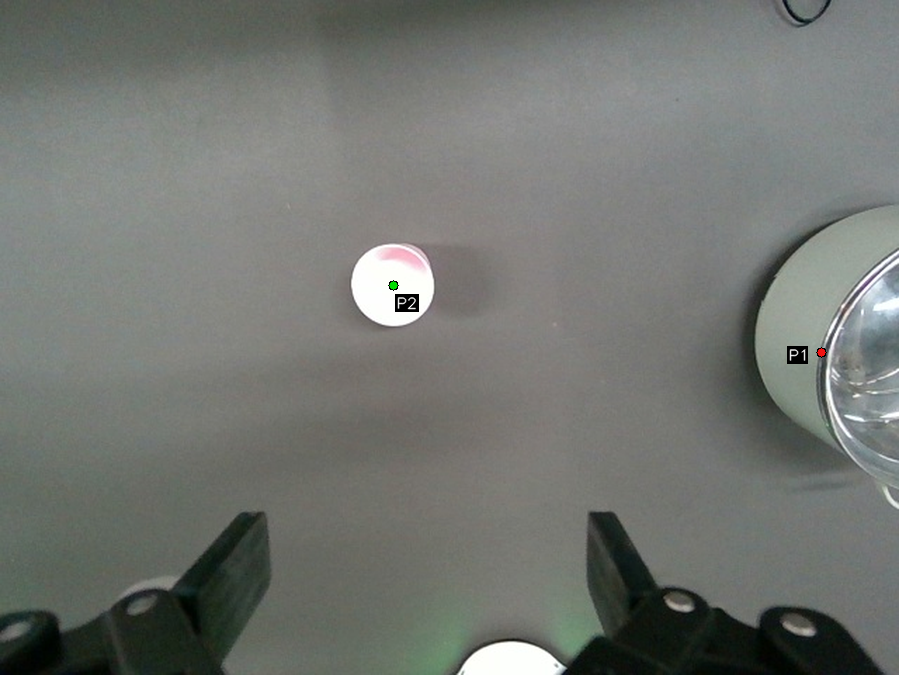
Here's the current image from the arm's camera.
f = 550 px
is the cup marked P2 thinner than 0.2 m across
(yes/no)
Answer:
Yes
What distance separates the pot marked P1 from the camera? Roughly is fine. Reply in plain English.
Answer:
0.47 m or so.
